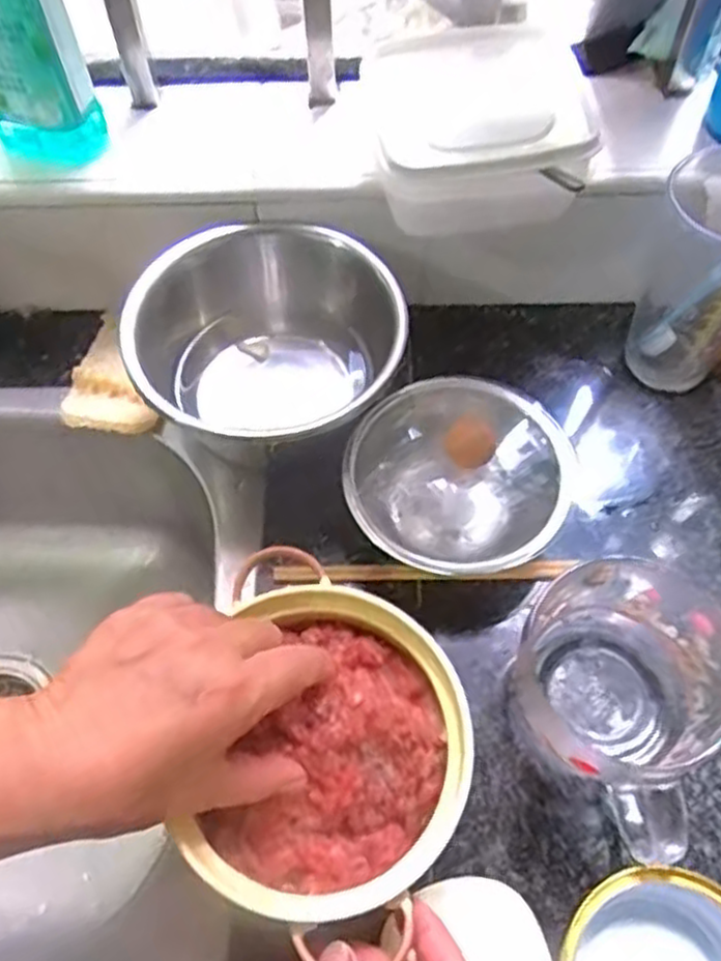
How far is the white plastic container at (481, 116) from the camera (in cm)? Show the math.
Edges: (373, 129), (599, 129)
Actual size ≈ 14.4 cm
Size in the image = 599 - 373 = 226 px
Focal length ≈ 770 px
Distance from the camera = focal length * actual size / size in the image = 770 * 14.4 / 226 = 49.1 cm
